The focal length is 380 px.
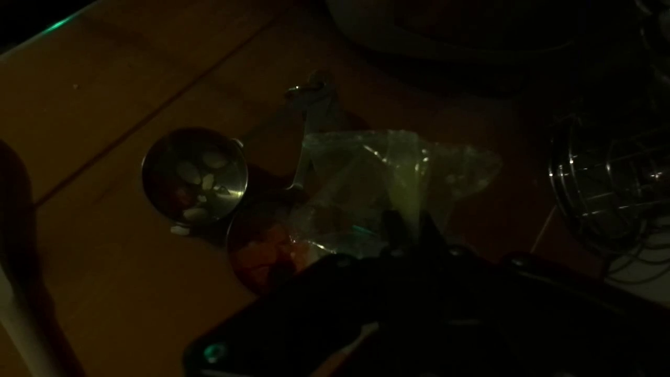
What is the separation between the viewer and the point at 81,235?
0.753ft

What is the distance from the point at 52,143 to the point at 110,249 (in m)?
0.073

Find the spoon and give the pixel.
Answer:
(302, 170)

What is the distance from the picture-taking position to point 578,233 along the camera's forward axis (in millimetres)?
380

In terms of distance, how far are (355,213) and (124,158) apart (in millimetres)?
165

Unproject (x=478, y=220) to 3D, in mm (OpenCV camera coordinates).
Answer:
(127, 27, 346)

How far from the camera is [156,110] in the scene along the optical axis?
10.25 inches

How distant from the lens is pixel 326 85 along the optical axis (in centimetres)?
27.1

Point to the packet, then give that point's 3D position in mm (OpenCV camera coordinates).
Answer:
(356,180), at (8, -5, 172)

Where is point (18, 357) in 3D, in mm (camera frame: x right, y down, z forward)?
(-171, 90, 206)

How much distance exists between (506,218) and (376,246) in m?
0.238

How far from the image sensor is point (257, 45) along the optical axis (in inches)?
11.81

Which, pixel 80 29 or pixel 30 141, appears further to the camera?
pixel 80 29

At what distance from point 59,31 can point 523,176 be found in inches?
15.59

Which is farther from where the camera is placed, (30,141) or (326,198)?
(30,141)

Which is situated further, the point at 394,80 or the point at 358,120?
the point at 394,80

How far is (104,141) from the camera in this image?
0.802ft

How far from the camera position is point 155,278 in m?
0.240

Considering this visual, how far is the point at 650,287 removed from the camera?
0.408 m
